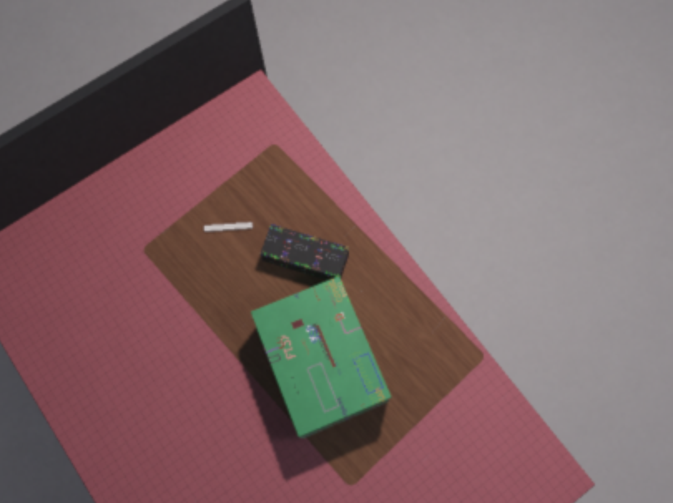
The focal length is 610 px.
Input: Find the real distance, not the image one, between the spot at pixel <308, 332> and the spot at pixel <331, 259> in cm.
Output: 15
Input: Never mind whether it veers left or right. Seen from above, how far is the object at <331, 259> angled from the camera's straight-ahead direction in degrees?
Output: 69
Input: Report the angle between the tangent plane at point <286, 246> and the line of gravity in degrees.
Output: 90
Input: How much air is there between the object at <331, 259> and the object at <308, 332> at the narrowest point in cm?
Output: 1
